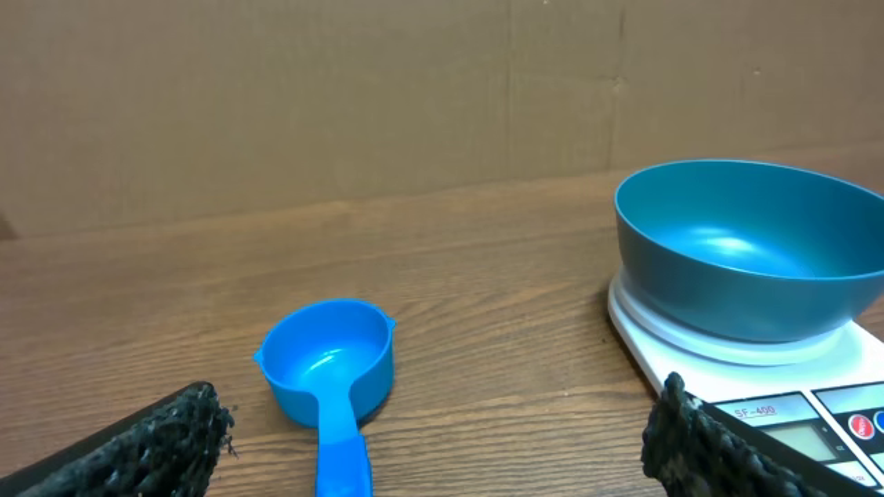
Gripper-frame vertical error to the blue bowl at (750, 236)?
Down: 7.4 cm.
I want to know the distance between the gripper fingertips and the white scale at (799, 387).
About 27.5 cm.
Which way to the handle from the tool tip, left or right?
Left.
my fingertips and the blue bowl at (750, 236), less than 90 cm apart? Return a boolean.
True
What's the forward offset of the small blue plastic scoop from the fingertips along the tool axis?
About 19.1 cm.
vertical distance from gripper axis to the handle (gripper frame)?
Down: 11.5 cm.
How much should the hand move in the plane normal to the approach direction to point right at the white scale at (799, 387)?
Right: 21.2 cm / down: 11.7 cm.
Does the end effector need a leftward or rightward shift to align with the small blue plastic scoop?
Left.
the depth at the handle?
About 21.3 cm.
